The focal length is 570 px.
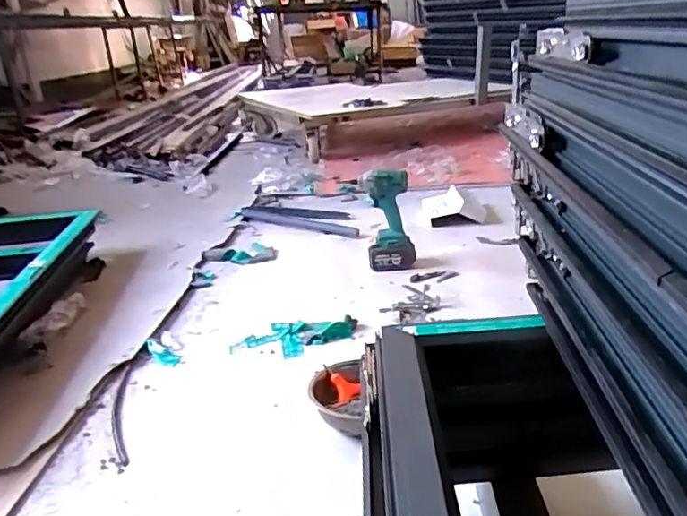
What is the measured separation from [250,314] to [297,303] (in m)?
0.112

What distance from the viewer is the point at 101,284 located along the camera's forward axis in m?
1.613

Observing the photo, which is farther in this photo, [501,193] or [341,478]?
[501,193]

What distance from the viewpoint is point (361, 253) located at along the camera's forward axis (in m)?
1.622

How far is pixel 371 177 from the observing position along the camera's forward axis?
4.687 ft

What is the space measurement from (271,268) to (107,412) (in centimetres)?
65.0

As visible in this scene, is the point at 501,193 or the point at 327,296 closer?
the point at 327,296

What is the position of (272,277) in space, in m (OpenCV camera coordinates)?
(-0.187, 0.054, 1.566)

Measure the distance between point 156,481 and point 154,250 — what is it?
3.625 feet

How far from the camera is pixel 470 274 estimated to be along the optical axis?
1.433m

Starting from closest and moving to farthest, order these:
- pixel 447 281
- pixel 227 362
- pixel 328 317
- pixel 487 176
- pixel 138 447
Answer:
pixel 138 447
pixel 227 362
pixel 328 317
pixel 447 281
pixel 487 176

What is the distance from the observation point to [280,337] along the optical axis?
4.024 ft

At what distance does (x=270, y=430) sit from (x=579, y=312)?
2.099ft

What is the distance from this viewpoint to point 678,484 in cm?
27.9

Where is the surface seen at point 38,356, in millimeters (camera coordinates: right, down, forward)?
(-614, 201, 1220)

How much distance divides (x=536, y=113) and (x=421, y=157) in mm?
2070

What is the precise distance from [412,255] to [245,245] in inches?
23.10

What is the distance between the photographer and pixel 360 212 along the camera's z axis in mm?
1970

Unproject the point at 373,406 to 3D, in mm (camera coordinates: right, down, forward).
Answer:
(31, 149, 562)

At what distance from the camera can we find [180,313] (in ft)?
4.563

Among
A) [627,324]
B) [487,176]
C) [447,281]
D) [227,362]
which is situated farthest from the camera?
[487,176]

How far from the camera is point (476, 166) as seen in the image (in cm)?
249.3

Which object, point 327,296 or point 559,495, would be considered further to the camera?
point 327,296
